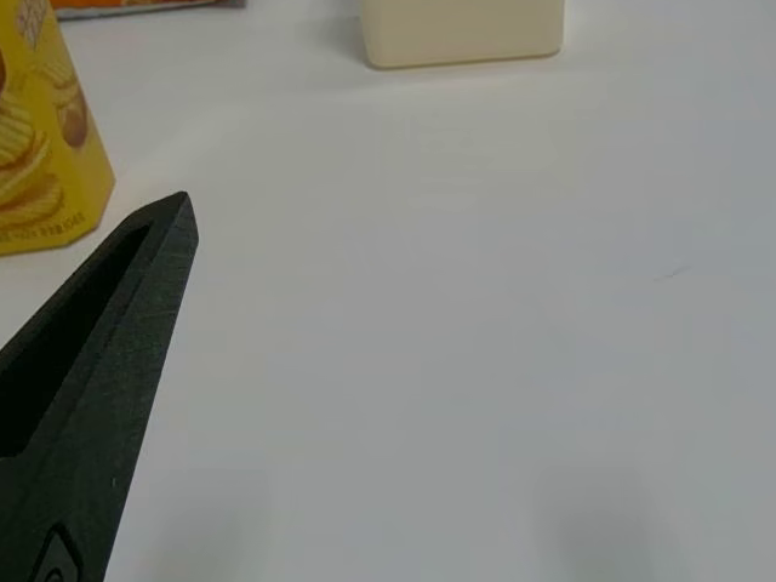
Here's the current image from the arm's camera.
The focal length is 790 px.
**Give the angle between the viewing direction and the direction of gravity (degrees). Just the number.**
49

